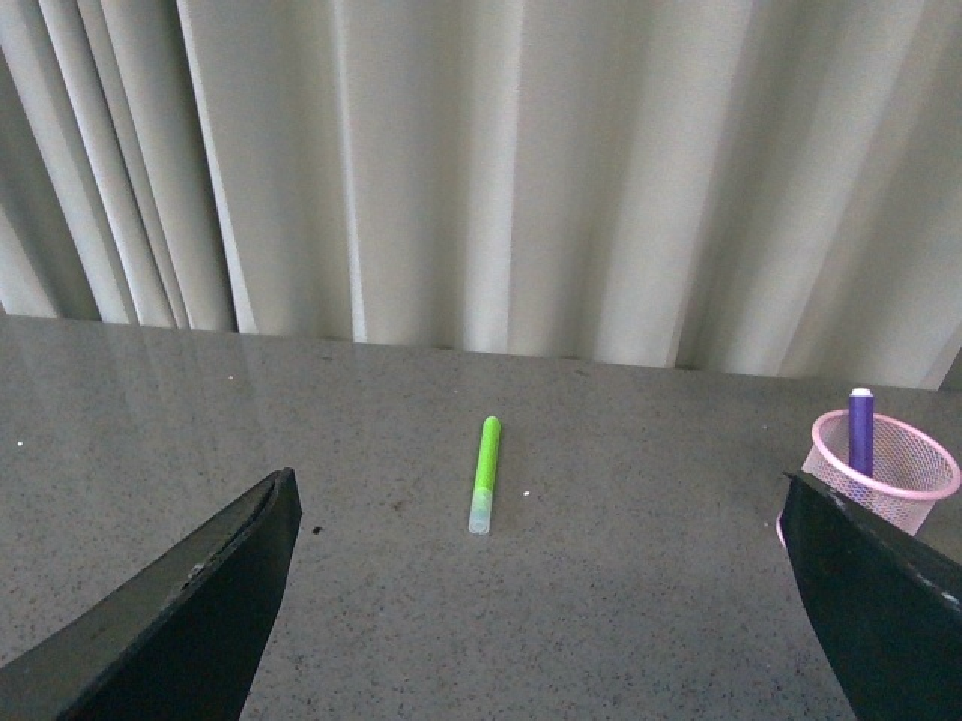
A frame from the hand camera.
### How far away is the purple pen located at (860, 401) from the hand's fingertips? Tell me briefly.
422 millimeters in a straight line.

